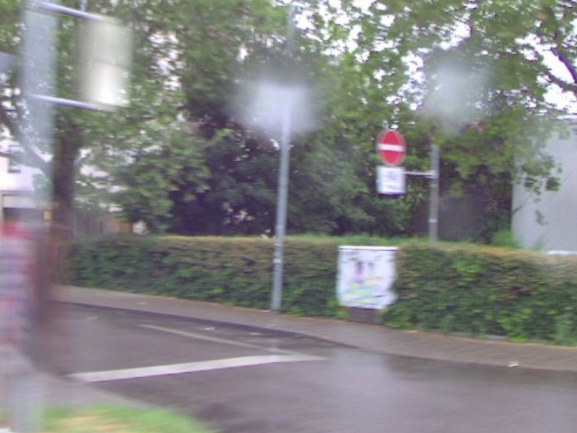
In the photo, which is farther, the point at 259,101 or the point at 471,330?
the point at 259,101

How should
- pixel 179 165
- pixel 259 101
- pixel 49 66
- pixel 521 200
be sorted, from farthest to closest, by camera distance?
pixel 521 200, pixel 259 101, pixel 179 165, pixel 49 66

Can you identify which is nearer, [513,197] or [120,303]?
[120,303]

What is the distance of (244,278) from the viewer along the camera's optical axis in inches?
759

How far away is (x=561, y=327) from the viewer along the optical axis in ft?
51.4

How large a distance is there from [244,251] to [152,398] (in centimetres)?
1103

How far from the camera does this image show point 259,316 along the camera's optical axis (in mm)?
16945

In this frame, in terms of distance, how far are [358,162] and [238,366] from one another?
23.1 metres

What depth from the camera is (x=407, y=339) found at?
579 inches

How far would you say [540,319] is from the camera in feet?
49.5

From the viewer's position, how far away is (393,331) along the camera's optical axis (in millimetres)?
15645

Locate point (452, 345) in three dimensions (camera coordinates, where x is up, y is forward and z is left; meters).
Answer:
(-1.99, 14.21, -2.58)

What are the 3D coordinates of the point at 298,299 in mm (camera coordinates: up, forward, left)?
(-1662, 18093, -175)

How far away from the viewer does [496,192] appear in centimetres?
3665

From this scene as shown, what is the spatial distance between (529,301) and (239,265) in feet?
22.0

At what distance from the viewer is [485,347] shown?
14.4 m

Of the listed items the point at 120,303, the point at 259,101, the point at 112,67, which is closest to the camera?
the point at 112,67

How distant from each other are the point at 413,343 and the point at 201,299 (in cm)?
716

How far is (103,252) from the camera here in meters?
23.3

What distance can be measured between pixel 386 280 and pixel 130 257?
8348mm

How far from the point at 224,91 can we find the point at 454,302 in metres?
15.4

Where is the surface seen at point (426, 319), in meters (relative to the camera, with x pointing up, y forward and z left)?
(-1.77, 15.83, -2.42)
